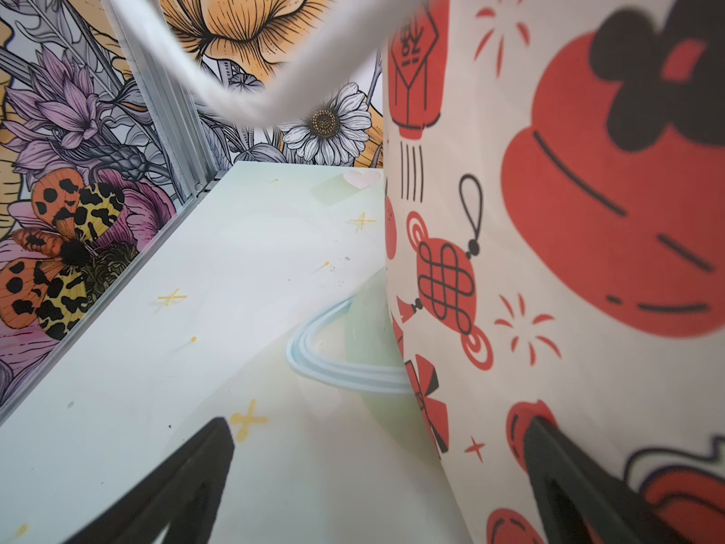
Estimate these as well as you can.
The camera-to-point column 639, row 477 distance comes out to 2.4 in.
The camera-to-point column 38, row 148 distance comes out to 10.8 in.
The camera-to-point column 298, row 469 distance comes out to 7.0 in.
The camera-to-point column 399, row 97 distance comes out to 4.8 in.
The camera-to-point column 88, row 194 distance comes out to 12.7 in.
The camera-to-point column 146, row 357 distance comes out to 9.1 in.
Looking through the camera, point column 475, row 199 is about 3.6 in away.
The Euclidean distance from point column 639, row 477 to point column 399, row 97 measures 5.1 in.
